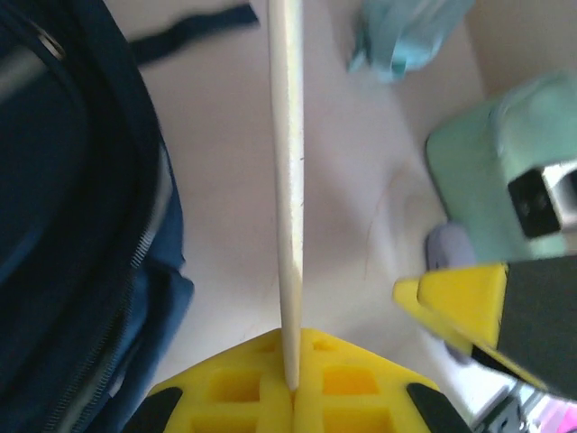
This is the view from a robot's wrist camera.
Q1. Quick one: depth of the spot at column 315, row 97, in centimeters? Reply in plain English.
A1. Seen from the camera, the spot at column 315, row 97 lies at a depth of 36.0cm.

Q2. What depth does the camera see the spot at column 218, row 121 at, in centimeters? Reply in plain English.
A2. Looking through the camera, the spot at column 218, row 121 is about 30.5cm away.

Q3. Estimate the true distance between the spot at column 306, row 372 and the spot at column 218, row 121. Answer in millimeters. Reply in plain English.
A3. The estimated distance from the spot at column 218, row 121 to the spot at column 306, row 372 is 270mm.

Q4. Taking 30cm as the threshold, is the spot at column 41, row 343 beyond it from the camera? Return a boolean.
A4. False

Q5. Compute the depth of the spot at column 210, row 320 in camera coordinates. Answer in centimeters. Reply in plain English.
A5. The spot at column 210, row 320 lies at roughly 28.2cm from the camera.

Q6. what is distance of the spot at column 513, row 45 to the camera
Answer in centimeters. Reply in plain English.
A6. The z-distance from the camera to the spot at column 513, row 45 is 53.8cm.

